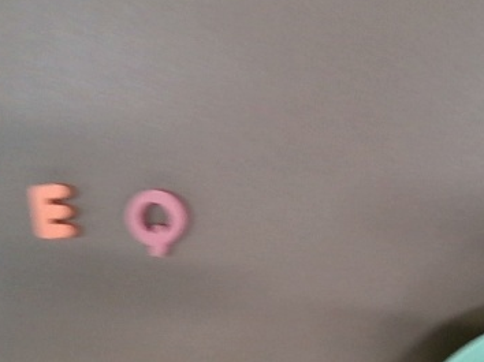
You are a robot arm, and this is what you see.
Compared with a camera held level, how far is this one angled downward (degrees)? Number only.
80
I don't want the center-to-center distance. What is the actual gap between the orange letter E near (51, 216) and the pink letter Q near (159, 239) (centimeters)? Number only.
2.7
